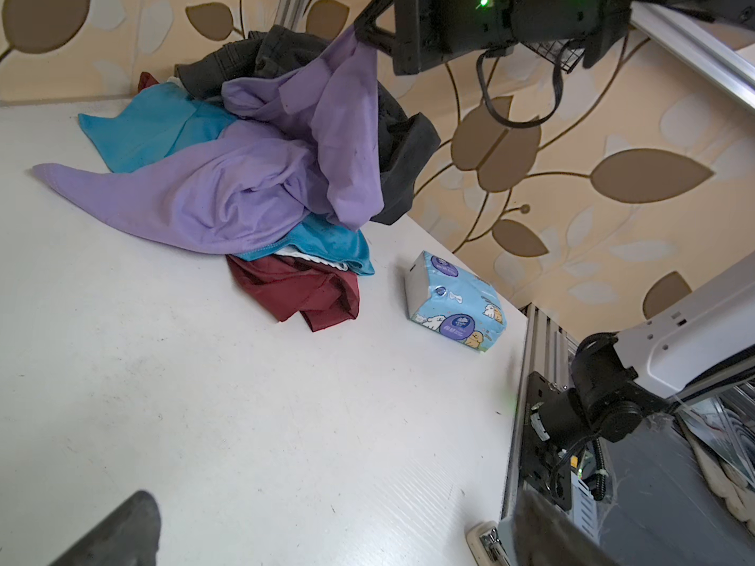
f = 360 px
**How far away along the pointing direction is the maroon garment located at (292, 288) from the gripper fingertips? I need it in centimetres. Leave out the unit.**
32.1

**If the gripper were to line up with the maroon garment, would it shift left or right?**
left

